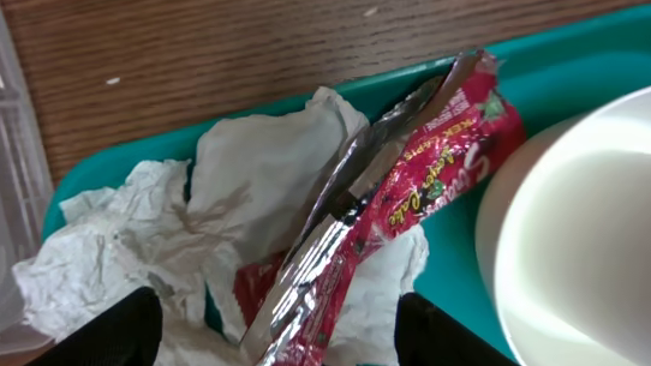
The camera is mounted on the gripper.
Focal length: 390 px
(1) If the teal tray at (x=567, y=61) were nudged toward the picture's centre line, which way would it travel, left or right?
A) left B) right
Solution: A
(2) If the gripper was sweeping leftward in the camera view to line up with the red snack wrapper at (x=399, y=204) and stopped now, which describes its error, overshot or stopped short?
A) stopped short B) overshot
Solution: B
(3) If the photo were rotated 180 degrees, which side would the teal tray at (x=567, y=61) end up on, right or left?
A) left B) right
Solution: A
